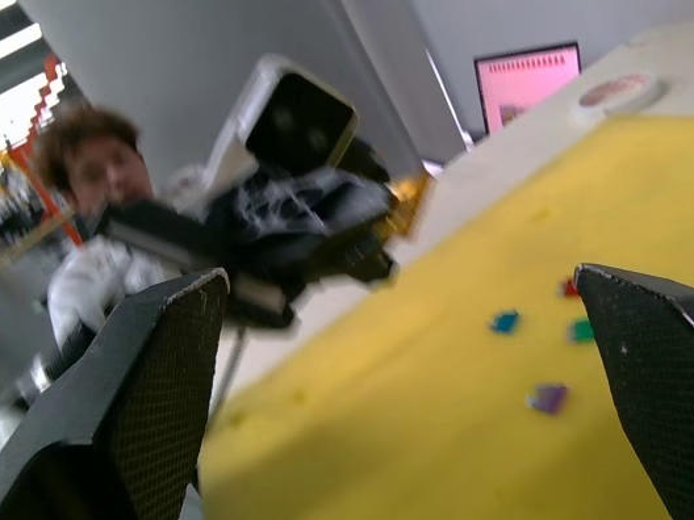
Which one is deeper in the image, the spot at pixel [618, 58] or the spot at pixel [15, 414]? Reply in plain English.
The more distant is the spot at pixel [618, 58].

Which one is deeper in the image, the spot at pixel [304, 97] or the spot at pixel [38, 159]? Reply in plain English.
The more distant is the spot at pixel [38, 159].

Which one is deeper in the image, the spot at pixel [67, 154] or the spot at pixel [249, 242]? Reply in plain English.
The more distant is the spot at pixel [67, 154].

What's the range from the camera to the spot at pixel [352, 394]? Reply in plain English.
Roughly 384 mm from the viewpoint.

